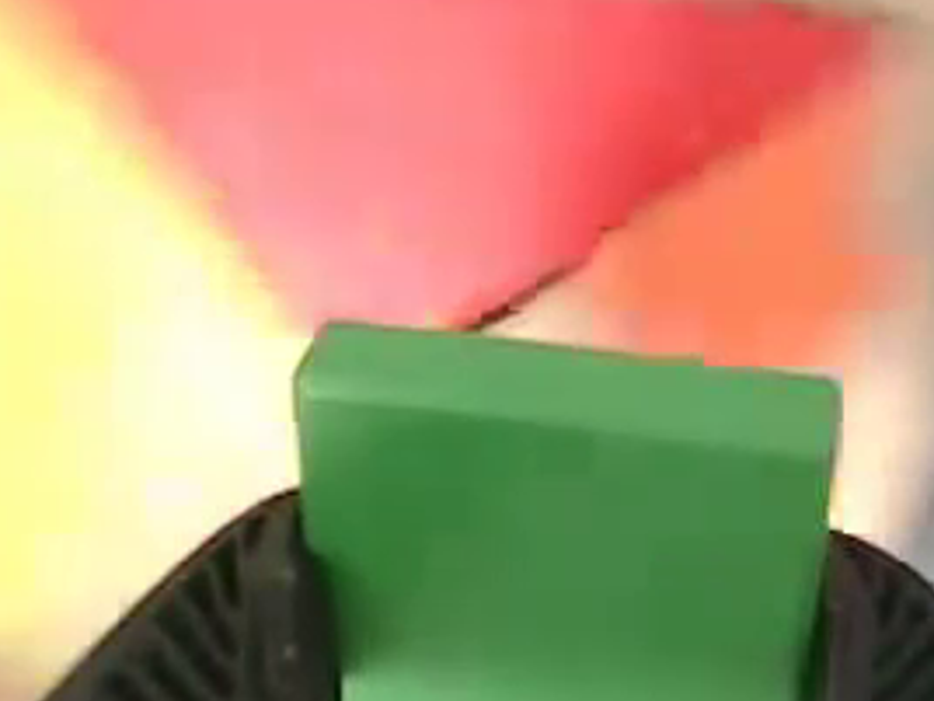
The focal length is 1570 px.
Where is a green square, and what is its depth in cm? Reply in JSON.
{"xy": [566, 538], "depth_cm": 11.5}
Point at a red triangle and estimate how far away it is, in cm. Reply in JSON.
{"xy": [419, 134], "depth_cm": 16.0}
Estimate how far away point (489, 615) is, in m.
0.119
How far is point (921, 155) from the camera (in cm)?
15.9
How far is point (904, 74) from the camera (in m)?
0.157
